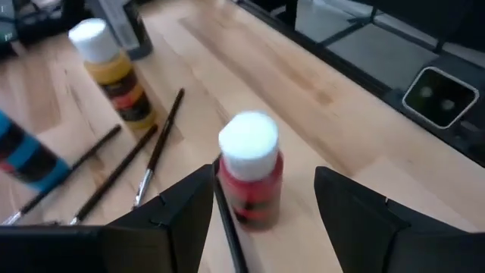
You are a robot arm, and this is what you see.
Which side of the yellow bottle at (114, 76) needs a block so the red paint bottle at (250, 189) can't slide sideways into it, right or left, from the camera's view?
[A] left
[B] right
[B] right

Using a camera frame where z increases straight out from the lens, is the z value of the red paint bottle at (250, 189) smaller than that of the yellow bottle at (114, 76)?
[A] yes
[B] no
[A] yes

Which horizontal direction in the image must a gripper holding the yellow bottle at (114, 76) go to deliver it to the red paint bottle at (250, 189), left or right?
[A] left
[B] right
[B] right

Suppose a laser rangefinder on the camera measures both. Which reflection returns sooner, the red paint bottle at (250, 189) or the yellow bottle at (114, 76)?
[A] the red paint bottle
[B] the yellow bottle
[A] the red paint bottle

